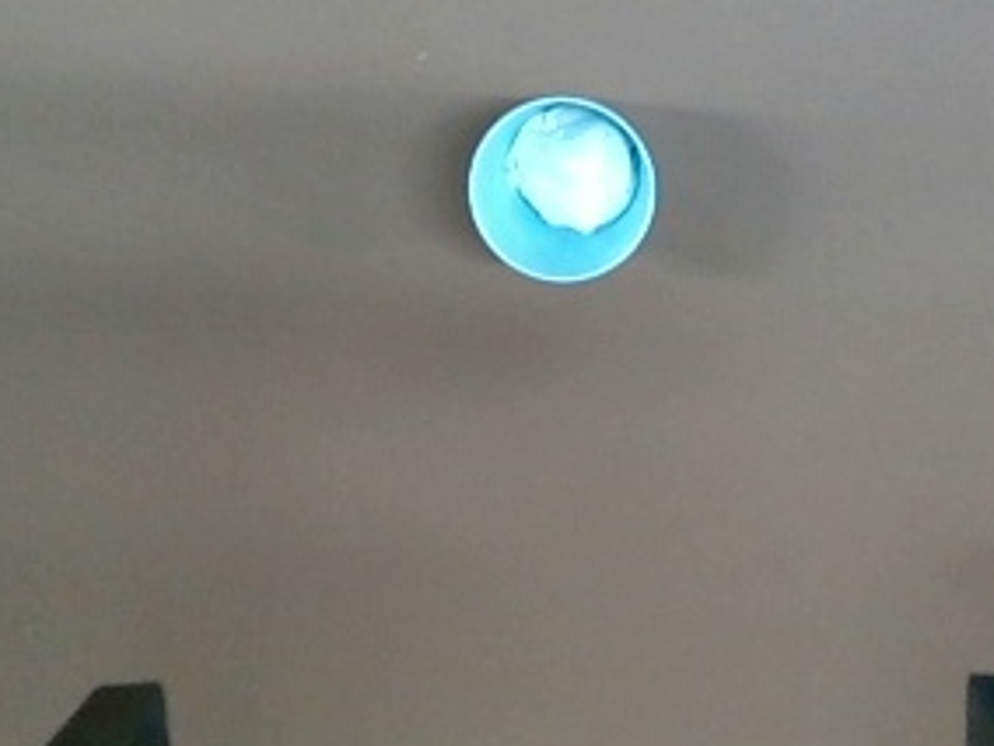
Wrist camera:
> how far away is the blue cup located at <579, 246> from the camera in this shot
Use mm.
Somewhere near 600 millimetres.
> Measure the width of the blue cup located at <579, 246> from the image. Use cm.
The blue cup located at <579, 246>: about 8.2 centimetres.
